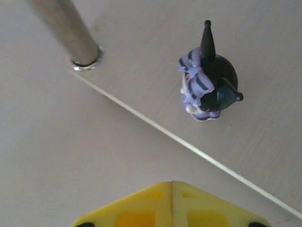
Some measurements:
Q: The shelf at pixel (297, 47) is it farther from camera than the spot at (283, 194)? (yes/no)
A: yes
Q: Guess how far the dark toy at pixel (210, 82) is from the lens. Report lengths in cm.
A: 13.4 cm
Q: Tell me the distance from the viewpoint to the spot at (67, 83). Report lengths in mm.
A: 299 mm
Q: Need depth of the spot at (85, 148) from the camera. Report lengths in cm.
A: 26.5 cm
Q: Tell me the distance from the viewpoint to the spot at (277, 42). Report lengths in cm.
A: 19.8 cm
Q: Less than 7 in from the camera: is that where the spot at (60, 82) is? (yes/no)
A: no
